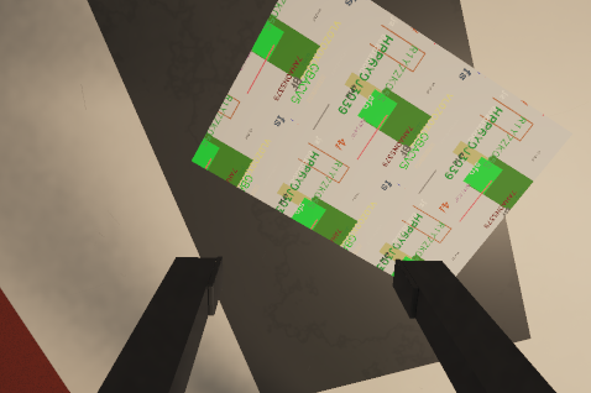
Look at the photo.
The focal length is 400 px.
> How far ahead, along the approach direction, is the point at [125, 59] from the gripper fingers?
approximately 26.6 centimetres
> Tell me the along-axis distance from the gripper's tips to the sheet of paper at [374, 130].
approximately 25.9 centimetres
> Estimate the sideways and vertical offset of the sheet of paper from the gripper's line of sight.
right by 7.9 centimetres, up by 1.3 centimetres
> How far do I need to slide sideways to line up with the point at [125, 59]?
left by 15.4 centimetres
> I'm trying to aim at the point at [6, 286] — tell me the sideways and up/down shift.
left by 31.5 centimetres, down by 16.3 centimetres
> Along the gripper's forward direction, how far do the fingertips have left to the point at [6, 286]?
approximately 27.5 centimetres
